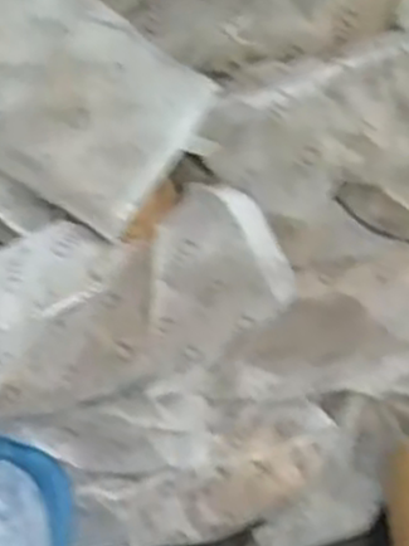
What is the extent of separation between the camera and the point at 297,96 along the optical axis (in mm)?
552

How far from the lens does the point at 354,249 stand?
647mm

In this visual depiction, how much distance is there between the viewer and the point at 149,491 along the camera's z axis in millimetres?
666

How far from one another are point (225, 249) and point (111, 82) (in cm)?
12.9

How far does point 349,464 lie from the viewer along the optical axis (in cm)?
72.7

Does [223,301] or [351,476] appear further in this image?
[351,476]

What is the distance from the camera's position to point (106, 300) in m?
0.58

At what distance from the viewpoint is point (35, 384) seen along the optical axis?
594mm

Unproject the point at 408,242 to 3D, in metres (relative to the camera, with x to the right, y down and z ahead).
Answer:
(0.144, -0.023, 0.658)

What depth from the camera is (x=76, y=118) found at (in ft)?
1.88

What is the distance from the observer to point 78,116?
1.884ft

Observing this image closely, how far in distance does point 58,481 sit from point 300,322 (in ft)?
0.67

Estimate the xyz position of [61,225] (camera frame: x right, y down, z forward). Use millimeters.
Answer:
(-95, -31, 593)

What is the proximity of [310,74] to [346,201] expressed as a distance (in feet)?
0.44

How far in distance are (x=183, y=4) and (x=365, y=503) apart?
40.0 cm

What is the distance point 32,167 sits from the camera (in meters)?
0.59

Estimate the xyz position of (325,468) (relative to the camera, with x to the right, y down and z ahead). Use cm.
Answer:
(9.1, 14.9, 71.7)

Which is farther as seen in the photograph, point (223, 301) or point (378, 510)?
point (378, 510)

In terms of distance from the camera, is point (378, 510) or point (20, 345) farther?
point (378, 510)

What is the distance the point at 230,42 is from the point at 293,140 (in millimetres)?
84

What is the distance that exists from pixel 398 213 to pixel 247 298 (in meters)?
0.14
